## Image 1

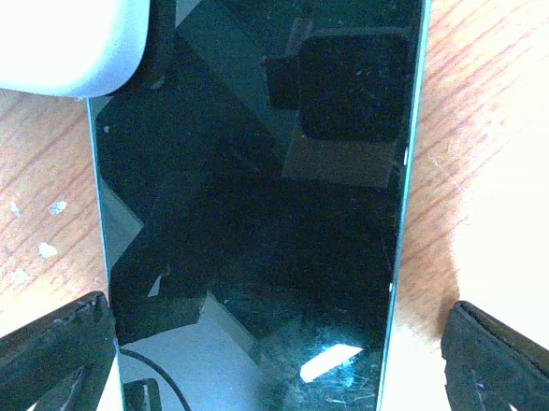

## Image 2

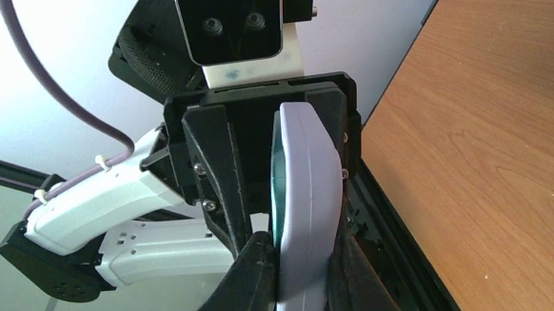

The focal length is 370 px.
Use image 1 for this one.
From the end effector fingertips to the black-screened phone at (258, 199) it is 3.4 cm.
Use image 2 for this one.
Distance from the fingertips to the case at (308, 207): 2.6 cm.
